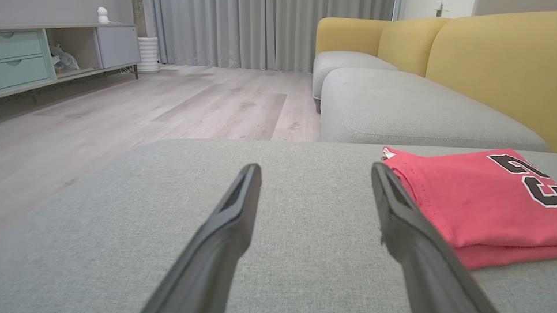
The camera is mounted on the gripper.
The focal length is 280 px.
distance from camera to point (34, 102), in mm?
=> 2010 mm.
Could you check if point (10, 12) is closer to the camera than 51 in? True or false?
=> False.
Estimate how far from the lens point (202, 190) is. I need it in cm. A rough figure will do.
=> 34 cm.
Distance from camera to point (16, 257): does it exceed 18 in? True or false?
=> False.
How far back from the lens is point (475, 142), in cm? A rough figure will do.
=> 62 cm.
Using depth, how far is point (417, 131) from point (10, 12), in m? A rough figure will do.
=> 2.62 m.
